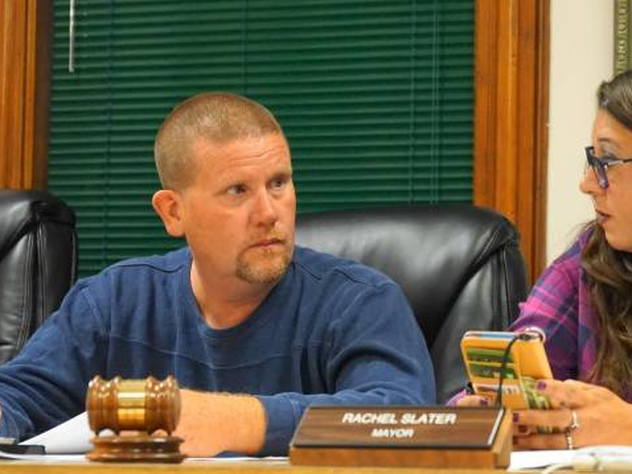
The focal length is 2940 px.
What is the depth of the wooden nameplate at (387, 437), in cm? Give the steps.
Edge pixels: (292, 437), (511, 437)
True size ≈ 18.6 cm
Size in the image = 511 - 292 = 219 px
Depth = focal length * true size / size in the image = 2940 * 18.6 / 219 = 249.7 cm
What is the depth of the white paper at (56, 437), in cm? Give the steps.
Edge pixels: (21, 444), (86, 412)
True size ≈ 8.3 cm
Size in the image = sqrt((86 - 21)^2 + (444 - 412)^2) = 72 px
Depth = focal length * true size / size in the image = 2940 * 8.3 / 72 = 338.9 cm
